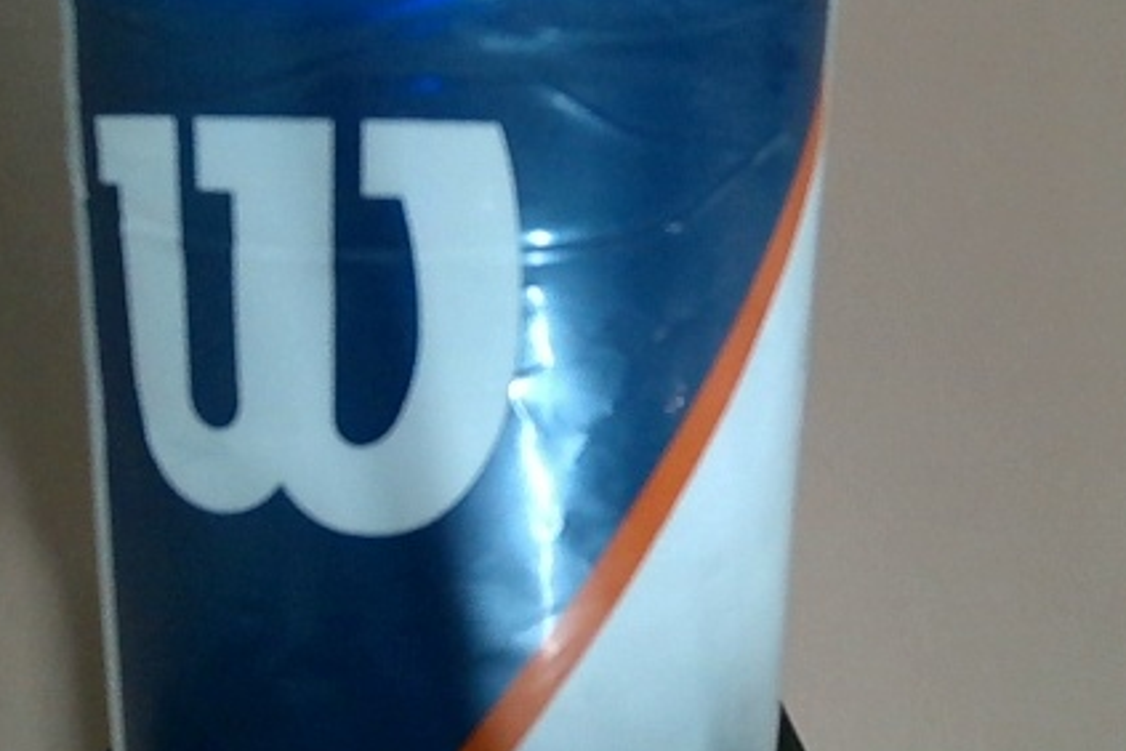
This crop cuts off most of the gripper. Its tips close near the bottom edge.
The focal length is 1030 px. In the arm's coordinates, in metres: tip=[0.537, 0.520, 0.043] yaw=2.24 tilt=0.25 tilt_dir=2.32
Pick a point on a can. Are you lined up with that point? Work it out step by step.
Can: at (448, 59)
Spot straight below the gripper: (425, 625)
Gap right in the image ≈ -0.015 m (measured parallel to the ground, though from here the point appears right of the landing spot)
Gap up in the image ≈ 0.089 m
Image right, in the arm's axes = (cos(yaw), sin(yaw)) = (cos(2.24), sin(2.24)) = (-0.620, 0.784)
Image up, in the arm's axes = (-sin(yaw), cos(yaw)) = (-0.784, -0.620)
Move = gap right · image right + gap up · image up = -0.015 · (-0.620, 0.784) + 0.089 · (-0.784, -0.620) = (-0.060, -0.067) m
Target = tip + move = (0.537, 0.520) + (-0.060, -0.067) = (0.477, 0.453) m
Length of the move = √((-0.060)² + (-0.067)²) = 0.090 m
Lined up (within 0.02 m)? 0.090 ≥ 0.02, so no
